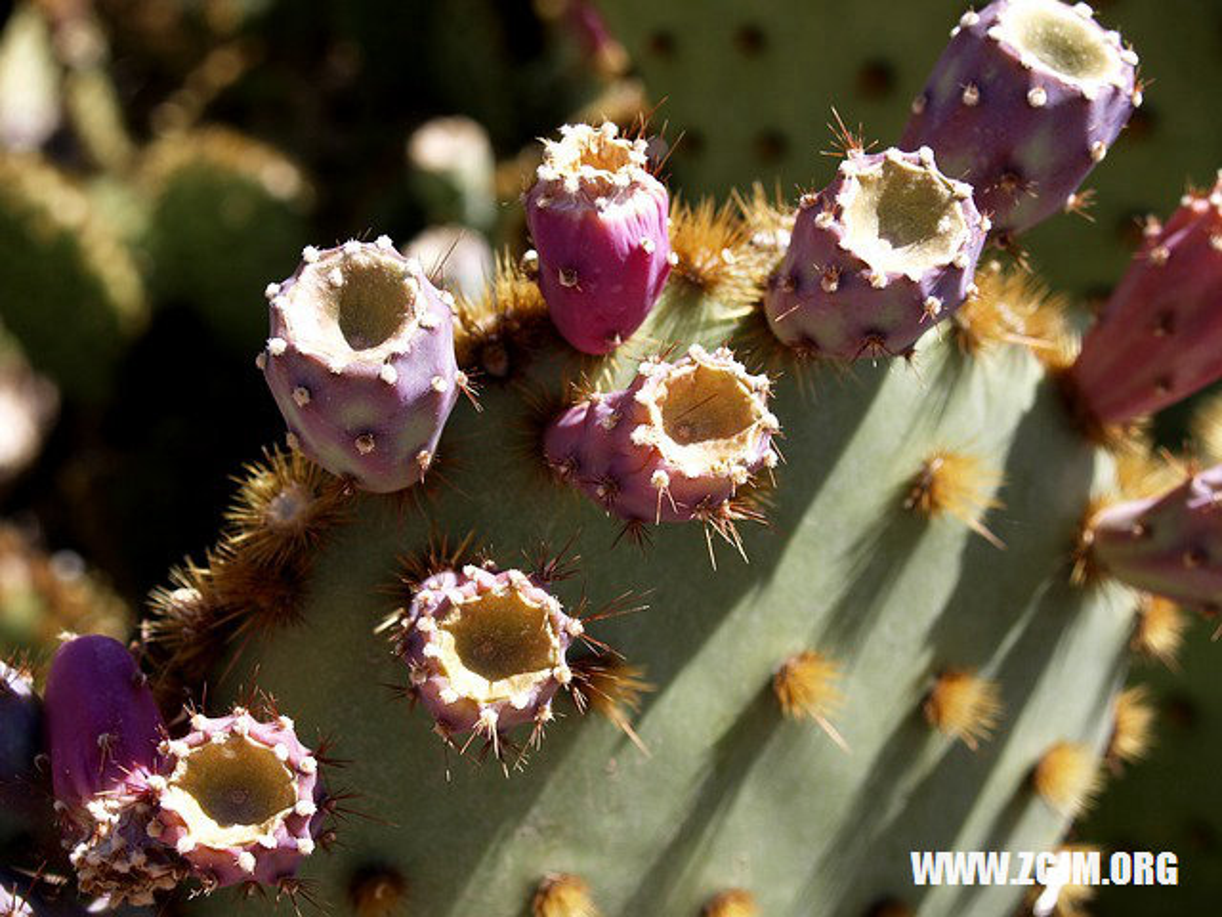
Operator: How far should the jaws open to grab the magenta colored fruit @ (363,363)? In centimeters, please. Leave out the unit.
Robot: 2.9
Operator: Edge to edge, how wide is the purple prickly pear fruit @ (107,770)? In centimeters, please. Leave out the unit.
Robot: 1.8
Operator: the depth at the magenta colored fruit @ (363,363)? In centimeters, please. Leave out the unit.
Robot: 33.8
Operator: What's the end-to-end length of the purple prickly pear fruit @ (107,770)? In centimeters, please. Leave out the unit.
Robot: 4.4
